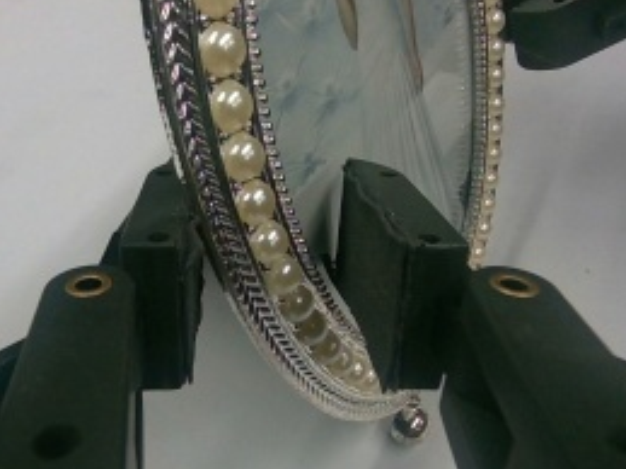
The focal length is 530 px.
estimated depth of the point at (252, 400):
0.163 meters.
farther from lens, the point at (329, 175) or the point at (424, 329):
The point at (329, 175).
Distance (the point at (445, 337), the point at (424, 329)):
0.004 meters.
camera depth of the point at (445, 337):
0.086 meters.
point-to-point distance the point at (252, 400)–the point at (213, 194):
0.102 meters.
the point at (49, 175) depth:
0.215 meters.
